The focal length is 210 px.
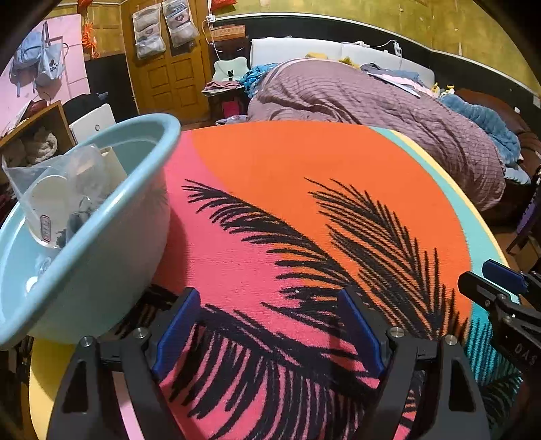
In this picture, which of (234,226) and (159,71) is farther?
(159,71)

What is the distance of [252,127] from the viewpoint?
35.4cm

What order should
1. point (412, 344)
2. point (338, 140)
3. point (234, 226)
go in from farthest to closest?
point (338, 140), point (234, 226), point (412, 344)

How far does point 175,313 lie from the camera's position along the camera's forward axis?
8.7 cm

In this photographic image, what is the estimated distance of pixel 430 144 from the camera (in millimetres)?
489

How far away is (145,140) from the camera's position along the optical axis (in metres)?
0.18

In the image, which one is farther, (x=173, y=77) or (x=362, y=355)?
(x=173, y=77)

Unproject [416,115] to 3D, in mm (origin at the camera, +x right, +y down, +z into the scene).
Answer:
(531, -417, 500)

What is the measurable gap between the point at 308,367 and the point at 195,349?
75 millimetres

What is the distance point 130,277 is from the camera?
11.0cm

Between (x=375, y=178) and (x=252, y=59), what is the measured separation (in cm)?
208.5

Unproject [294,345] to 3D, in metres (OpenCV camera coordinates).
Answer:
(0.018, 0.071, 0.119)

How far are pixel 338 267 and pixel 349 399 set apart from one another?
0.10 metres

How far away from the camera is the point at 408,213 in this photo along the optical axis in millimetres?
190

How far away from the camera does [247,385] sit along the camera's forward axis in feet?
0.34

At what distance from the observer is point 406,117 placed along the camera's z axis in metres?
0.51

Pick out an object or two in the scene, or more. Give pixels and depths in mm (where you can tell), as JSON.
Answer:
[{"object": "light blue plastic basin", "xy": [101, 257]}, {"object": "bright cloth", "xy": [304, 202], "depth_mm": 205}, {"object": "clear plastic bag", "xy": [57, 182]}]

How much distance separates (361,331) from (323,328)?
0.163 ft
